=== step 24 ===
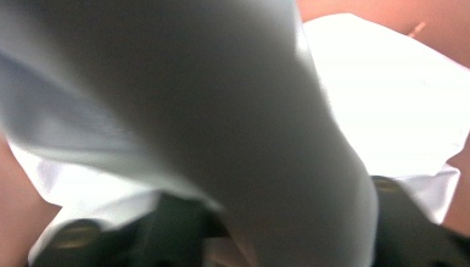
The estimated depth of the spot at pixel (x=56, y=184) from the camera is 0.09 metres.
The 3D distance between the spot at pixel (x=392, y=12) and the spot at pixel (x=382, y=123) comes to 0.06 metres.
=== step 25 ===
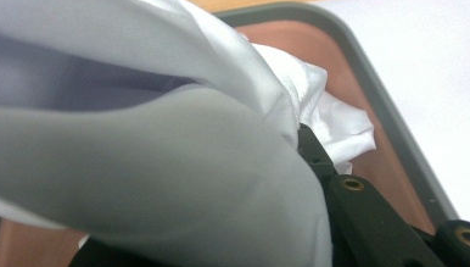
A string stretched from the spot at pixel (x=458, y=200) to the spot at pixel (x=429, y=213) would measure 0.11 metres.
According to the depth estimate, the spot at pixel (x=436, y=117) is 0.22 metres from the camera.
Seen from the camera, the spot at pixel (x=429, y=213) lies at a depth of 0.11 metres.
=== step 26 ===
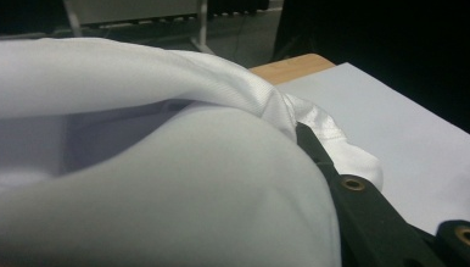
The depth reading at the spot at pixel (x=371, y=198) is 0.07 metres.
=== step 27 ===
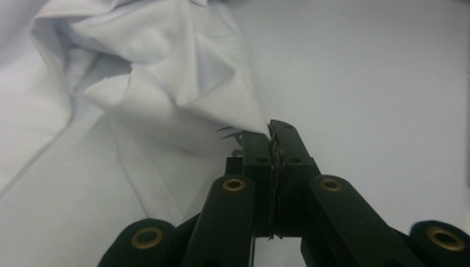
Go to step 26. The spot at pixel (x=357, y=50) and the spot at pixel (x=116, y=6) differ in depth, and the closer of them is the spot at pixel (x=357, y=50).
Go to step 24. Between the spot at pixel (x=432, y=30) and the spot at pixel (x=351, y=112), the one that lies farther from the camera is the spot at pixel (x=432, y=30).
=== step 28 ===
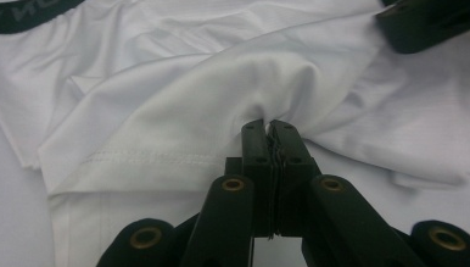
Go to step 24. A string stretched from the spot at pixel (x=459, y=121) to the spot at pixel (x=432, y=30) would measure 0.05 metres.
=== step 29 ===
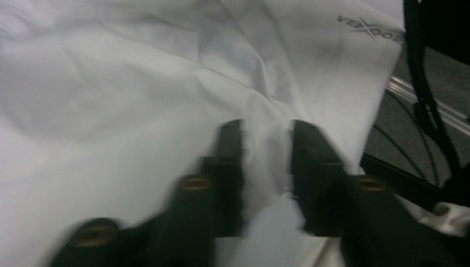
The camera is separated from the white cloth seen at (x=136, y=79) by 0.17 metres.
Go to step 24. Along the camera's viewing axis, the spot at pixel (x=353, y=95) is 0.09 metres out.
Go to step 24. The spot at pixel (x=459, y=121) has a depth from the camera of 0.09 metres.
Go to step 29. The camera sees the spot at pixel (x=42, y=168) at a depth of 0.13 metres.
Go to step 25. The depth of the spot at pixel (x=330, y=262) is 0.06 metres.
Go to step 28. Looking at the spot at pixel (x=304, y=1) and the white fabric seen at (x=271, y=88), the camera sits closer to the white fabric seen at (x=271, y=88).
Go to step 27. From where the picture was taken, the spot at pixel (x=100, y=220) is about 0.13 metres away.
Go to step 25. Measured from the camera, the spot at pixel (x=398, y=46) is 0.26 metres away.
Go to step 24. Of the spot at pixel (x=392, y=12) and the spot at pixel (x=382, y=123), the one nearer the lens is the spot at pixel (x=382, y=123).
